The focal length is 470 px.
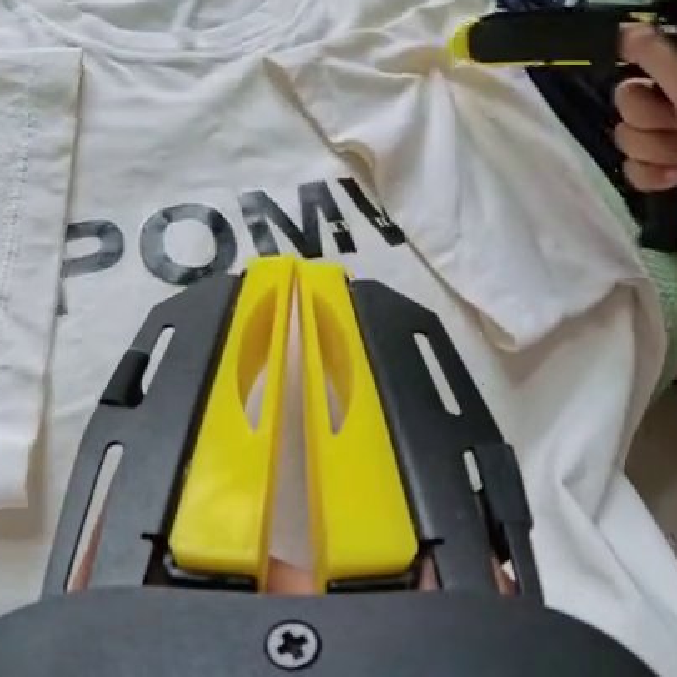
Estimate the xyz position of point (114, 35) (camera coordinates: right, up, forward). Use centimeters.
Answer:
(-13.3, 17.9, 22.1)

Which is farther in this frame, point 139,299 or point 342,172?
point 342,172

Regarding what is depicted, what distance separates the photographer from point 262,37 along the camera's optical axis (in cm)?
25.7

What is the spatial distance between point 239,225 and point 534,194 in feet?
0.654

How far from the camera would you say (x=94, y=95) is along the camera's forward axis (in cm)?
20.7

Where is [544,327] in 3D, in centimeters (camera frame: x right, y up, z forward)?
(11.9, 0.5, 25.8)

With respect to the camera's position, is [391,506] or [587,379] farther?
[587,379]

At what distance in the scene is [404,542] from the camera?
69 mm

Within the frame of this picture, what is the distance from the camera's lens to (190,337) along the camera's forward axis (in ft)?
0.312

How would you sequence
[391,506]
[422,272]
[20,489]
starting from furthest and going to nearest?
[422,272]
[20,489]
[391,506]

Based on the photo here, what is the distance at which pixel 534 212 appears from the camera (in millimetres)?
285

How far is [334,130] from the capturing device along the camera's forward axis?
0.253 meters

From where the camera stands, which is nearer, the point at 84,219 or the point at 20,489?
the point at 20,489

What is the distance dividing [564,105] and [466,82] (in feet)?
0.383

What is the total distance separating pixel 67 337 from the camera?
17.4 cm

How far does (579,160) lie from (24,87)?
0.403 meters

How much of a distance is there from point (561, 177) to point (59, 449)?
1.136 feet

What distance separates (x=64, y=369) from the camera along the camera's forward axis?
16.9cm

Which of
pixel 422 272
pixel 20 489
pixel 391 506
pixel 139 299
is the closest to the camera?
pixel 391 506

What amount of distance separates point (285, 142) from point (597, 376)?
233 millimetres

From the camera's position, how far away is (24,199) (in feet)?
0.588

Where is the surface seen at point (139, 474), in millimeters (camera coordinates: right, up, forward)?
(-32, -23, 72)

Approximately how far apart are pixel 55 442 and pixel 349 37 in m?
0.299
